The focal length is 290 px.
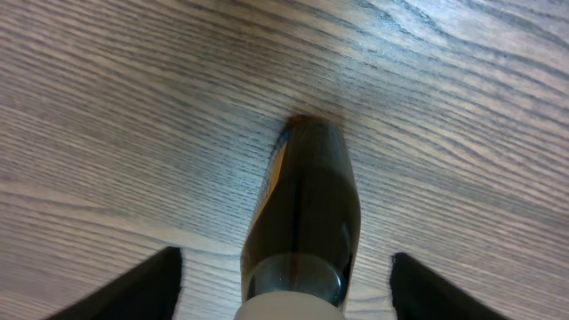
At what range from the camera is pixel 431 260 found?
0.17 metres

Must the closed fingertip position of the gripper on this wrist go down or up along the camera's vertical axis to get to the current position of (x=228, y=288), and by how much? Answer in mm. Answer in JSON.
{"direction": "down", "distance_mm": 56}

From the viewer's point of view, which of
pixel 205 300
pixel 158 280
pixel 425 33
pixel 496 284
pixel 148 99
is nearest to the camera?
pixel 158 280

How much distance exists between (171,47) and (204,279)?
0.15 m

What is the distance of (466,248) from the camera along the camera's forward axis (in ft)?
0.54

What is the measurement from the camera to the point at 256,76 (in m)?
0.13

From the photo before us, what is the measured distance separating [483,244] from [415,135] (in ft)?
0.27

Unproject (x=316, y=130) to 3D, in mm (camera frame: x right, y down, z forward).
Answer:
(14, -14, 130)

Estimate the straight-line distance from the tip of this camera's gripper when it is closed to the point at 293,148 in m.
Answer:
0.04

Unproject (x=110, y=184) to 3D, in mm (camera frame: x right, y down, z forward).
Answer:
(-103, 14, 169)

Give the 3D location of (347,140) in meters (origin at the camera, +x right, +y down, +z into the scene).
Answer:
(0.030, -0.010, 0.143)

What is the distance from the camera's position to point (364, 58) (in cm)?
12.5

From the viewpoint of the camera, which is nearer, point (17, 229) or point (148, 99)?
point (148, 99)

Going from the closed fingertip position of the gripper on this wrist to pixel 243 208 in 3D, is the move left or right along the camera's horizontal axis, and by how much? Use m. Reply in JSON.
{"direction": "left", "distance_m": 0.024}

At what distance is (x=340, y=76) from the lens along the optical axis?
12.9 cm

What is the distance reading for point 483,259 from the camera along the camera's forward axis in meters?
0.17

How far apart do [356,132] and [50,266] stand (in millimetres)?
236

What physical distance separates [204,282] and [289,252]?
15.0 centimetres

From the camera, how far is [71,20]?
129 mm

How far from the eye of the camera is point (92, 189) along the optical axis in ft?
0.57

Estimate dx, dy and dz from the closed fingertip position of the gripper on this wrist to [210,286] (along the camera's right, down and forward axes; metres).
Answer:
(-0.052, 0.055, 0.107)

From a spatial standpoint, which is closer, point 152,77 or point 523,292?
point 152,77

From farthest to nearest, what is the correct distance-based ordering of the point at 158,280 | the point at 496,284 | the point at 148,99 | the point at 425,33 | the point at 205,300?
the point at 205,300 > the point at 496,284 > the point at 148,99 > the point at 425,33 > the point at 158,280

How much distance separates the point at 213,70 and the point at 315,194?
80 mm

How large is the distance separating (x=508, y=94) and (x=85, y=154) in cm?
21.5

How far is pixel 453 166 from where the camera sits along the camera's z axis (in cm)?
14.3
